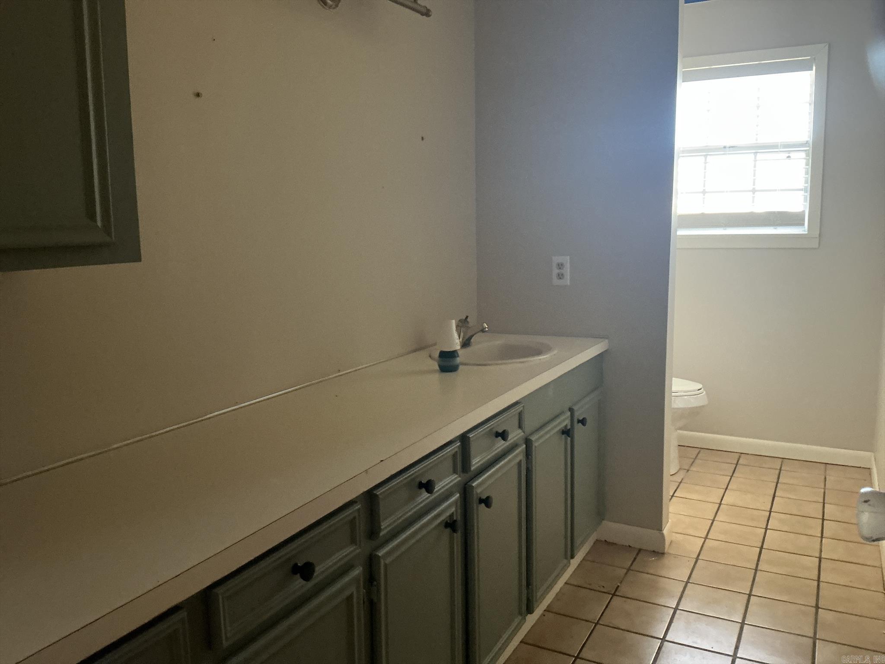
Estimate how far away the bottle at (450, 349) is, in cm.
229.3
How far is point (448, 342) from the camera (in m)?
2.254
